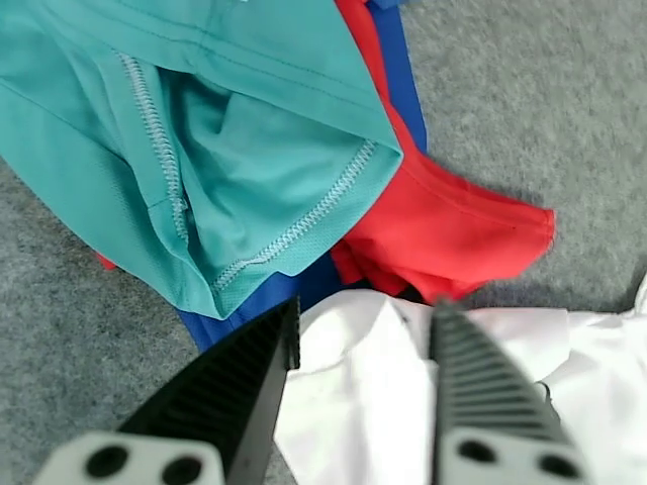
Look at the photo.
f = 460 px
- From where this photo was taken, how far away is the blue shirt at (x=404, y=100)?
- Around 24.0 cm
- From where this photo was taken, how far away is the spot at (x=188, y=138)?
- Around 18.9 cm
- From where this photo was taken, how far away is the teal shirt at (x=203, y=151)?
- Around 19.1 cm
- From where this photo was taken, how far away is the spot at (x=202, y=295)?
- Around 19.6 cm
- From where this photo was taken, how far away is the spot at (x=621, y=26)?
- Around 26.9 cm
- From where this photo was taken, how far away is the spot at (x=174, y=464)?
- Around 7.1 cm
